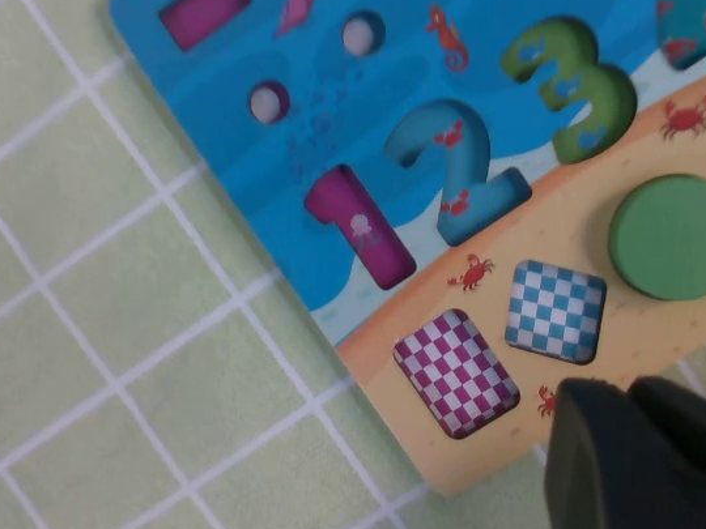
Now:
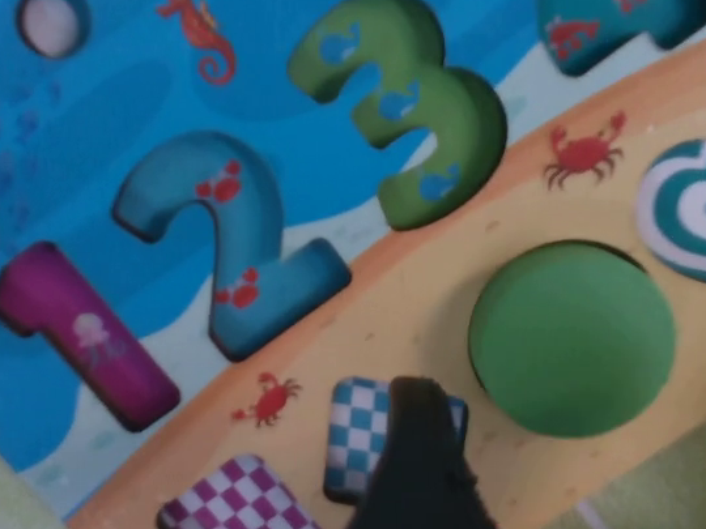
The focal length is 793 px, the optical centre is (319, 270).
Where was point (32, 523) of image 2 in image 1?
[309, 353]
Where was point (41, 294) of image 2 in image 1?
[336, 197]
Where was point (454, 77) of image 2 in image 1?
[603, 71]
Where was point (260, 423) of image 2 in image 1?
[466, 288]
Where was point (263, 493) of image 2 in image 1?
[462, 342]
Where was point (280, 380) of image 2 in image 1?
[481, 260]
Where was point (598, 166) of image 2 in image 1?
[695, 126]
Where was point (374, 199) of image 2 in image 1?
[549, 143]
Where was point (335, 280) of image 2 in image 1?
[520, 196]
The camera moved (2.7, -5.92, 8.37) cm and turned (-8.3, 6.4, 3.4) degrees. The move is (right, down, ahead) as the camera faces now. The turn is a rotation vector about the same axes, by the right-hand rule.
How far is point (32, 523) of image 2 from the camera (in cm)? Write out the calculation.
In image 1: (309, 353)
Lens distortion: small
Corrected for the turn = (309, 353) rotated by (8.3, -6.4, -3.4) degrees = (222, 241)
Disparity in y = 241 - 523 = -282 px
Pixels from centre = 241 - 270 = -29 px
Depth = (focal length × move down - pixels from centre × move ahead) / disparity = (793 × (-5.92) - (-29) × 8.37) / (-282) = (-4694.56 - (-242.73)) / (-282) = -4451.83 / (-282) = 15.8 cm
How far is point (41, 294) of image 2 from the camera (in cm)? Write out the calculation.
In image 1: (336, 197)
Lens distortion: small
Corrected for the turn = (336, 197) rotated by (8.3, -6.4, -3.4) degrees = (238, 80)
Disparity in y = 80 - 294 = -214 px
Pixels from centre = 80 - 270 = -190 px
Depth = (focal length × move down - pixels from centre × move ahead) / disparity = (793 × (-5.92) - (-190) × 8.37) / (-214) = (-4694.56 - (-1590.3)) / (-214) = -3104.26 / (-214) = 14.5 cm
